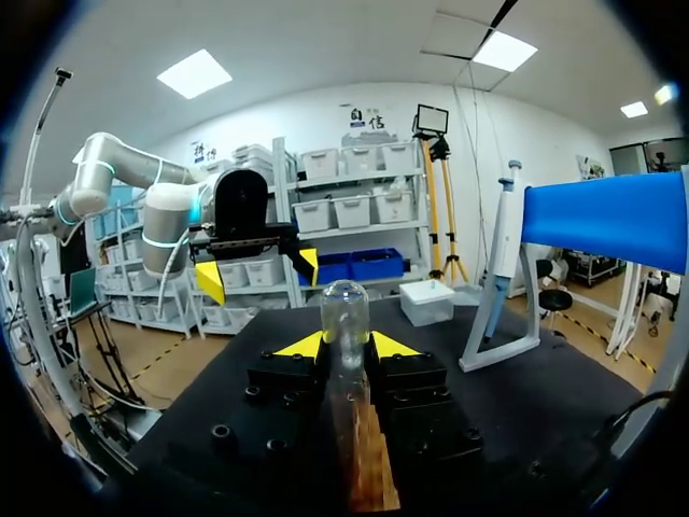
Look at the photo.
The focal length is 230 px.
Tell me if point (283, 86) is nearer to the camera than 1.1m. No
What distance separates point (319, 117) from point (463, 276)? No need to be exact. Approximately 2.2m.
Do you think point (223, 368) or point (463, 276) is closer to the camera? Point (223, 368) is closer.
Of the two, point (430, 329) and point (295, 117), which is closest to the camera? I'd say point (430, 329).
